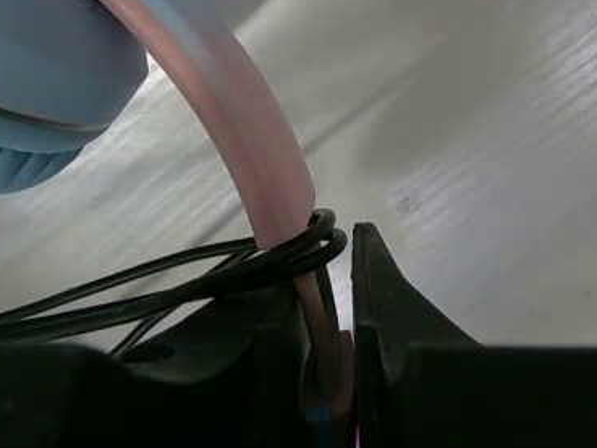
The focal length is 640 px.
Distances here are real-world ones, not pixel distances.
A straight line from point (x=18, y=31) to point (x=536, y=65) would be 4.7 in long.
For point (x=406, y=31) versus point (x=18, y=31), the deeper object is point (x=406, y=31).
Of point (x=280, y=139) and point (x=536, y=65), the camera is farther from point (x=536, y=65).
Between point (x=154, y=280) and point (x=287, y=101), the one lying at greater depth is point (x=154, y=280).
distance from point (x=406, y=31) to point (x=118, y=175) is roughly 3.5 in
From the viewpoint of this photo, point (x=118, y=175) is 7.1 in away.
As the crow flies, point (x=154, y=280) to point (x=287, y=101) is 2.7 in.
